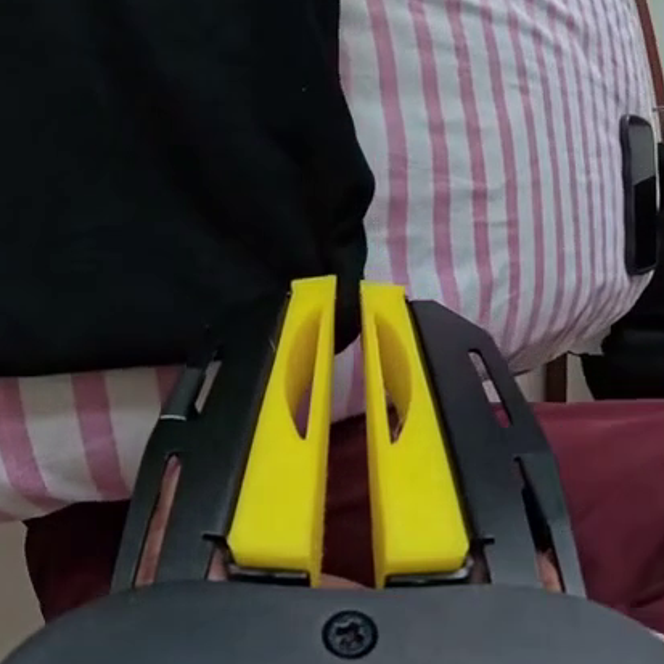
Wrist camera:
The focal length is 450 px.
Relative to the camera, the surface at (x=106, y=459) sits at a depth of 17.7 cm.
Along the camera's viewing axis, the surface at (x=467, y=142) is 27.7 cm out.
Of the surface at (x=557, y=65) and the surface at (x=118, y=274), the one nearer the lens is the surface at (x=118, y=274).
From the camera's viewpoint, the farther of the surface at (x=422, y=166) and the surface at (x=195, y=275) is the surface at (x=422, y=166).
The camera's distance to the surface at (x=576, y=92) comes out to 35.7 cm.
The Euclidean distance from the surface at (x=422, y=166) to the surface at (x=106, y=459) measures 23.1 cm.
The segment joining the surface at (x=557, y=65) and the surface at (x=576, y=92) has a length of 4.0 cm.
